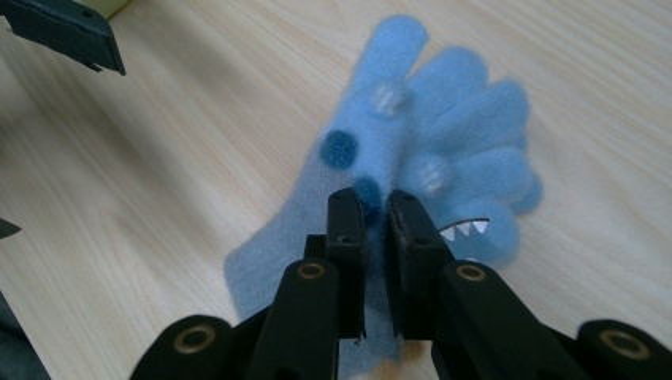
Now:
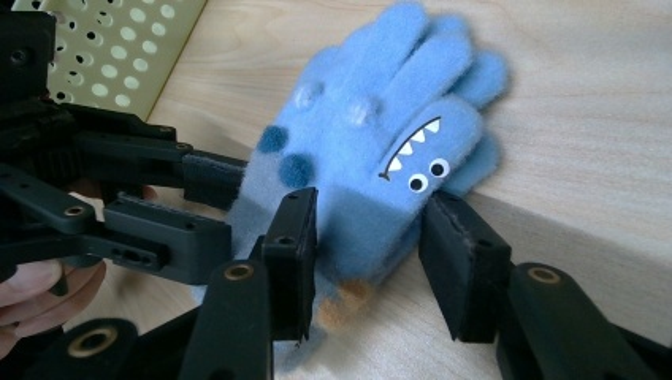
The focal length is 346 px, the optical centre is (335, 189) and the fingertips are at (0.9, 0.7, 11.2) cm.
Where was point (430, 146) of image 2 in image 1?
[471, 243]
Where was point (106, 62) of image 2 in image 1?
out of view
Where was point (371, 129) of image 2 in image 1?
[437, 201]
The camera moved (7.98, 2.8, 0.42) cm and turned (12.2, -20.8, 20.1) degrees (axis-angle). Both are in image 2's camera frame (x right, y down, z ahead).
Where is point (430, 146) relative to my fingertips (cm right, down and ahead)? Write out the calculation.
Same point in image 1: (471, 243)
Lens distortion: small
Without the rotation = (471, 243) rotated by (-12.2, 20.8, -20.1) degrees = (691, 252)
Parallax in x = 691 - 430 = 261 px
Pixels from centre = 691 - 335 = 356 px
Depth = (focal length * move right - pixels from centre * move ahead) / parallax = (346 * 7.98 - 356 * 0.42) / 261 = (2761.08 - 149.52) / 261 = 2611.56 / 261 = 10.0 cm
Right of the camera = (x - centre x) * depth / focal length = (430 - 335) * 10.0 / 346 = 2.7 cm
Down from the camera = (y - centre y) * depth / focal length = (146 - 189) * 10.0 / 346 = -1.2 cm
Offset = (right, down, depth) - fingertips = (2.7, -1.2, 10.0) - (0.9, 0.7, 11.2) = (1.8, -1.9, -1.2) cm
Between the fingers? no
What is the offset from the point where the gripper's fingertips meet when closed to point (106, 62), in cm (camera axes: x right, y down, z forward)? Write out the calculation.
Same point in image 1: out of view, so can't triangulate
Depth ≈ 24.0 cm
Right of the camera ≈ -16.0 cm
Down from the camera ≈ -9.0 cm
Offset = (right, down, depth) - fingertips = (-16.0, -9.0, 24.0) - (0.9, 0.7, 11.2) = (-16.9, -9.7, 12.8) cm
Between the fingers? no
